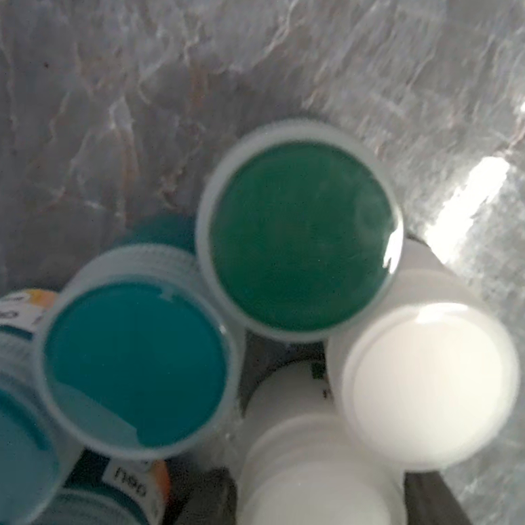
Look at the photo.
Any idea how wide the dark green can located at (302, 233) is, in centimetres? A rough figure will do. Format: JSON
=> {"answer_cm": 3}
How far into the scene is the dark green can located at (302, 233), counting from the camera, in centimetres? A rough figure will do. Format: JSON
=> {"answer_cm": 7}
